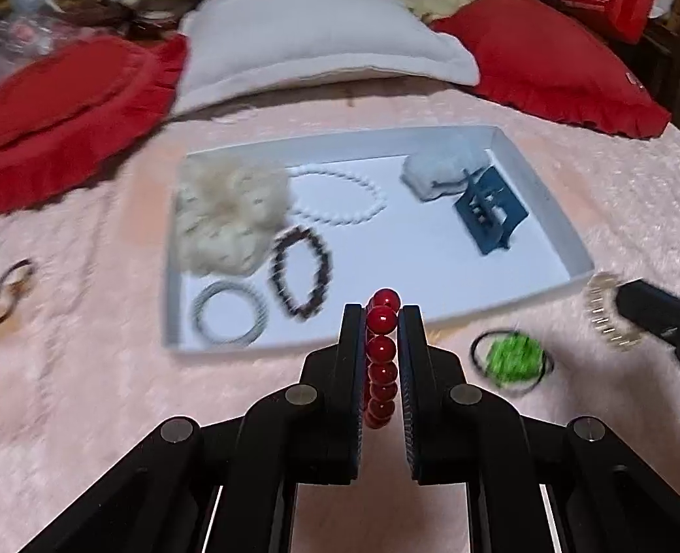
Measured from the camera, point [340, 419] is 0.075 metres away.
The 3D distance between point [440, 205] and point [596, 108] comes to 0.325 metres.
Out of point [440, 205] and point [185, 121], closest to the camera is point [440, 205].
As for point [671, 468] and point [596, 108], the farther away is point [596, 108].
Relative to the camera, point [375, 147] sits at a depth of 0.394 metres.
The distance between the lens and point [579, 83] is 0.443 metres.
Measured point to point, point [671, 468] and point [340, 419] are 0.308 metres apart.
